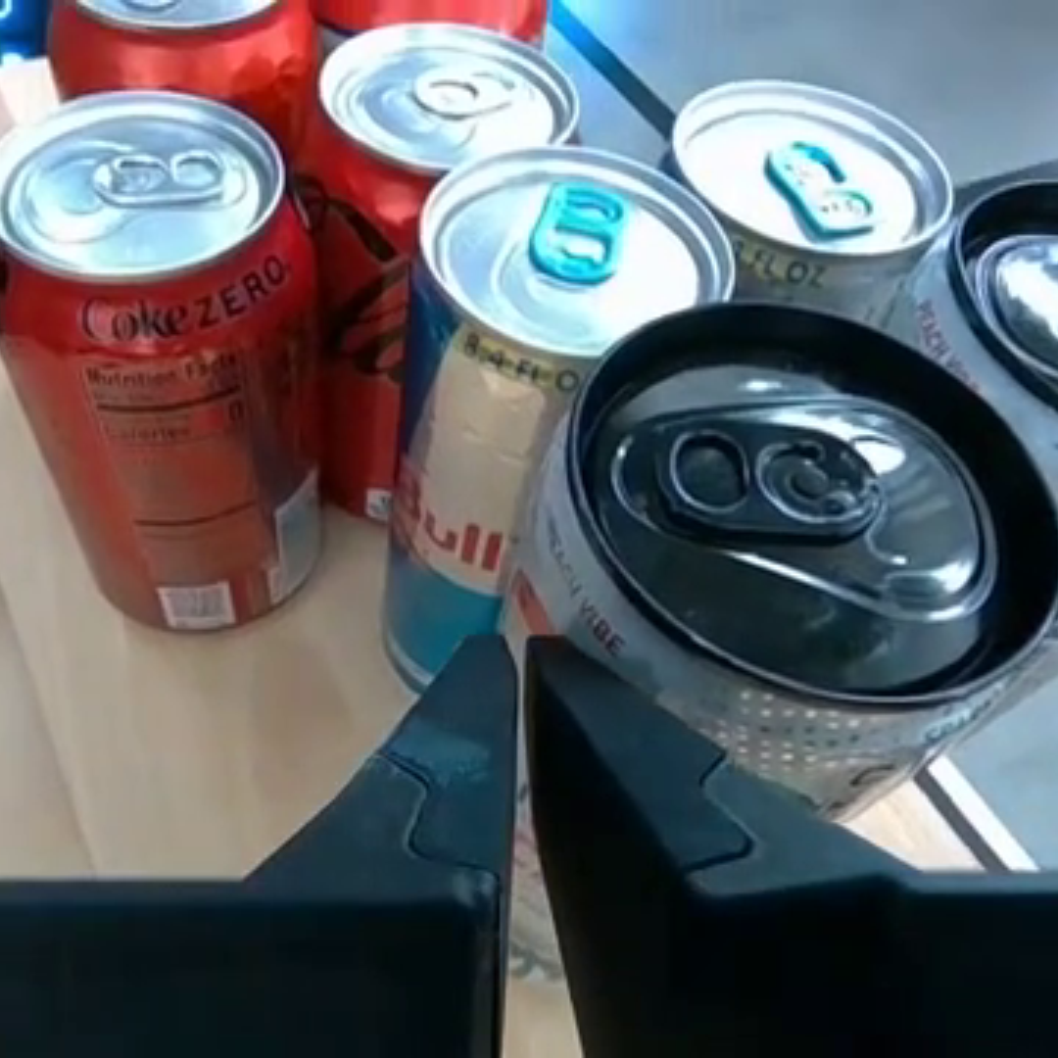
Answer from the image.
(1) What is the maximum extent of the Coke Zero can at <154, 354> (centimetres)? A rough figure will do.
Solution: I'd guess 13 centimetres.
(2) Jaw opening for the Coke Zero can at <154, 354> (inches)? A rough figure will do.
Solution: My estimate is 2 inches.
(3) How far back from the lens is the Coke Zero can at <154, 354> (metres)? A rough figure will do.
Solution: It's 0.17 metres away.
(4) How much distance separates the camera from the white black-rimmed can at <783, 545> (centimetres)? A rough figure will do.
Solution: 10 centimetres or so.
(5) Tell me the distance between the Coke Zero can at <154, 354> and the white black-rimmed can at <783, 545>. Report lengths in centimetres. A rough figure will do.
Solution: I'd say 12 centimetres.
